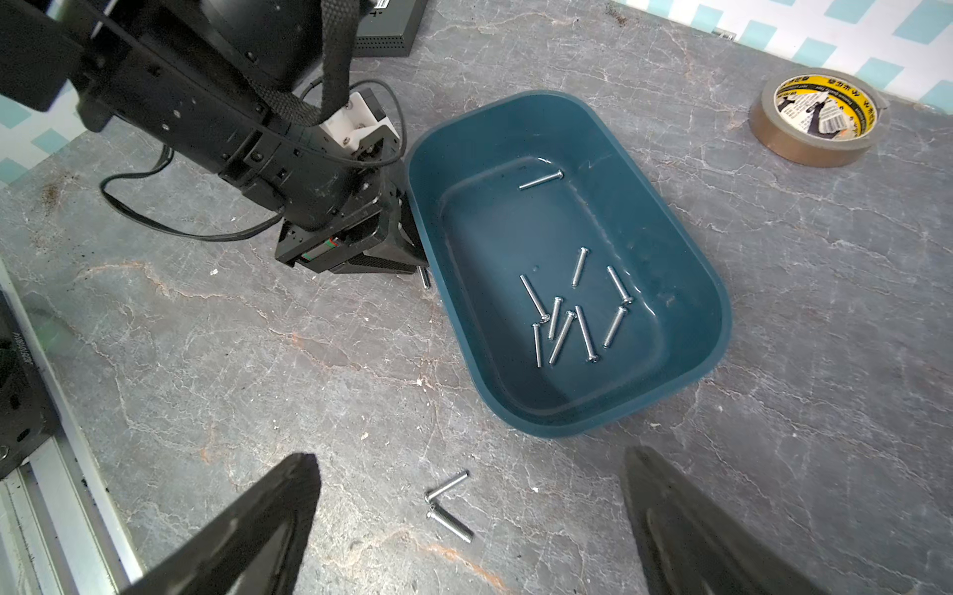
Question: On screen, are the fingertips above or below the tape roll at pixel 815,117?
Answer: Below

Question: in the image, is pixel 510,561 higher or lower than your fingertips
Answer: Lower

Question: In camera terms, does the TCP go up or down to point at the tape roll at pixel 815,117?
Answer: Up

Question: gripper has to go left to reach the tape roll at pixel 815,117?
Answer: No

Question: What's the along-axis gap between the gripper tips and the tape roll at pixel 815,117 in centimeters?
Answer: Approx. 28.6 cm

